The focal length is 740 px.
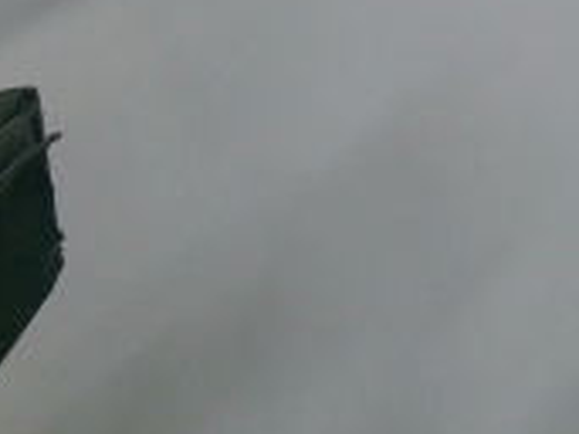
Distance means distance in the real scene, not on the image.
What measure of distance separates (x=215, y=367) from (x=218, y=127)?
0.056 m

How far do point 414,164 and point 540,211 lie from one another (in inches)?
1.26

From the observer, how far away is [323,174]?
0.173 metres

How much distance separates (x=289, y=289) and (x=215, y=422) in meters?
0.031

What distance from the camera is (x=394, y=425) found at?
152 millimetres

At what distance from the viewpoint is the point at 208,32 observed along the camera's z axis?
185mm

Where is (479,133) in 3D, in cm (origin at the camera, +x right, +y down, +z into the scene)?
(4.7, -2.1, 18.0)

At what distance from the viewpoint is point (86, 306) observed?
0.157 m

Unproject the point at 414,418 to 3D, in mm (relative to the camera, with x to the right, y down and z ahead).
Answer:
(26, 41, 153)

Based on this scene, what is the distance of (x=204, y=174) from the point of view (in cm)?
17.0

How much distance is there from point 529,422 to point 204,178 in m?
0.087

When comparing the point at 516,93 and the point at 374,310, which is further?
the point at 516,93

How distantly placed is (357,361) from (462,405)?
2.3cm

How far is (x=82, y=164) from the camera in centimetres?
16.9

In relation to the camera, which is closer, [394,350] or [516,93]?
[394,350]

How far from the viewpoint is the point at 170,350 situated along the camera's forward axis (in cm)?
15.5

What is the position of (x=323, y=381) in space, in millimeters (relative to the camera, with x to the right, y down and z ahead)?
(7, 33, 154)

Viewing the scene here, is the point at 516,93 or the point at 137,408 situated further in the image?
the point at 516,93

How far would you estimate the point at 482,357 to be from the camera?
0.159 m

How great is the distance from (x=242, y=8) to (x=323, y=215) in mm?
61

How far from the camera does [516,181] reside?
17.6 cm
